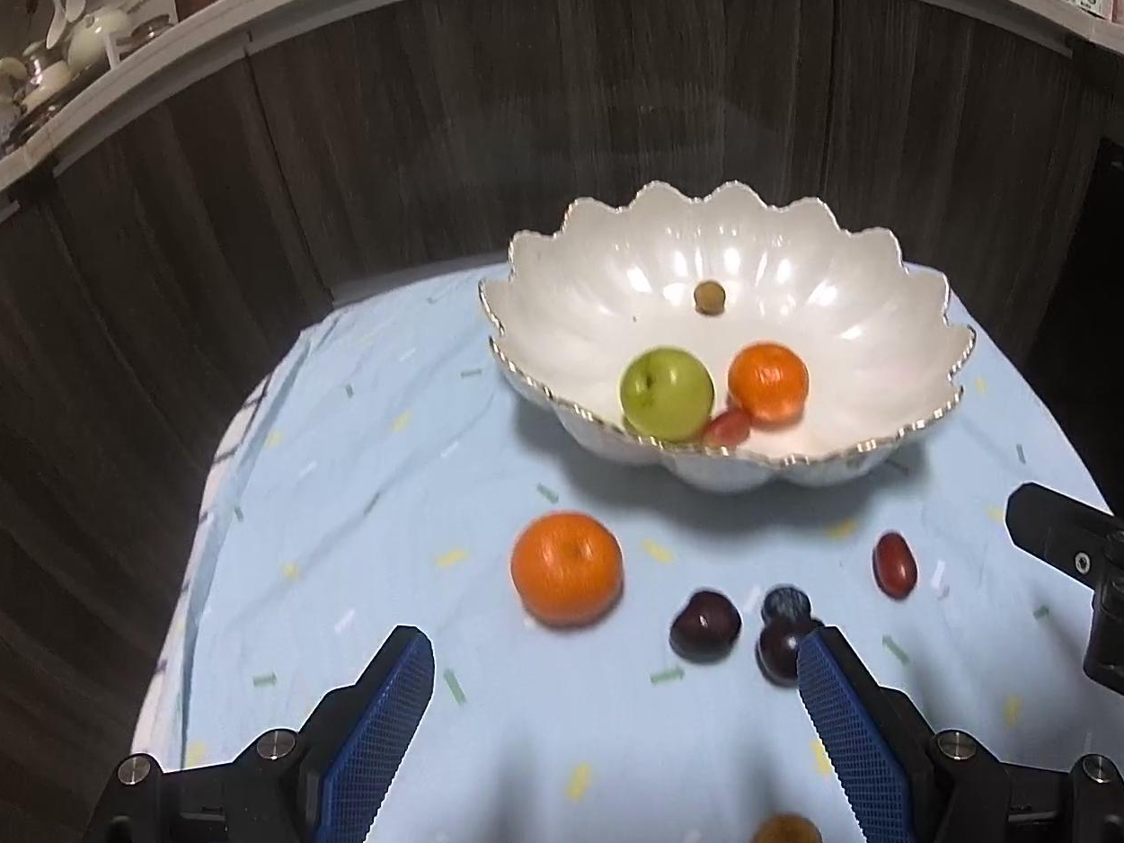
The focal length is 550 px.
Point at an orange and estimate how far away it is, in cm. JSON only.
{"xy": [568, 568], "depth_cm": 21.8}
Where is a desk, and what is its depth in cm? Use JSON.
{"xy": [334, 505], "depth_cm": 28.3}
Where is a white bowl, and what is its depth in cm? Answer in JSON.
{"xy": [874, 307], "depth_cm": 33.4}
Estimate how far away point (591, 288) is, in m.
0.37
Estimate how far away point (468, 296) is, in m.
0.42
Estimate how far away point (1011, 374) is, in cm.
31.1
